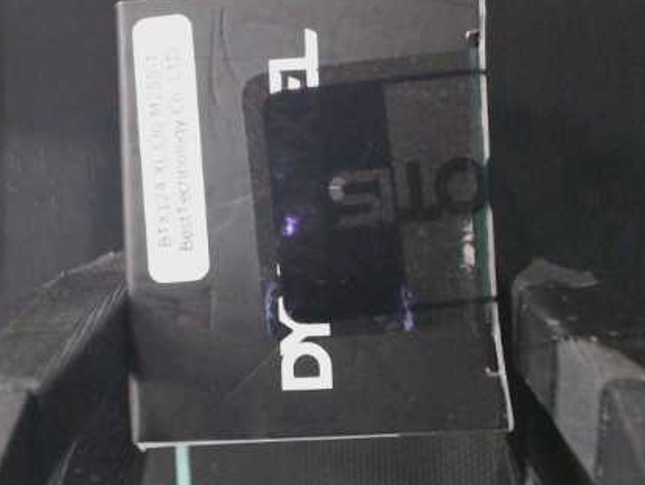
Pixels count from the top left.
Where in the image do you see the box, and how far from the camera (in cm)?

(306, 168), 12.1 centimetres

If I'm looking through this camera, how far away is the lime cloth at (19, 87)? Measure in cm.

I can't spot any lime cloth.

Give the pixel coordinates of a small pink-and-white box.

I don't see any small pink-and-white box in this image.

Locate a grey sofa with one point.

I can't answer that: there isn't a grey sofa in the photo.

